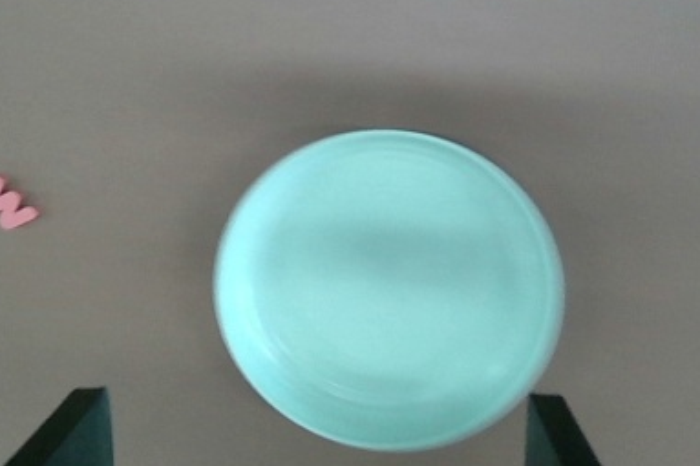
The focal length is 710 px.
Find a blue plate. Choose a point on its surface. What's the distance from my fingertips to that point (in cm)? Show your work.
Where the fingertips would meet: pixel (325, 408), depth ≈ 16.4 cm
Blue plate: pixel (390, 275), depth ≈ 42.9 cm
Ahead = object depth - fingertip depth = 42.9 - 16.4 = 26.5 cm
Right of the fingertips ≈ 2.2 cm
Down from the fingertips ≈ 1.5 cm
Distance = sqrt(ahead^2 + right^2 + down^2) = sqrt(26.5^2 + 2.2^2 + 1.5^2) = 26.6 cm
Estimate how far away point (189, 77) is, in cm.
41.8
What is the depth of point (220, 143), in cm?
42.4
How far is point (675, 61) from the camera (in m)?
0.39
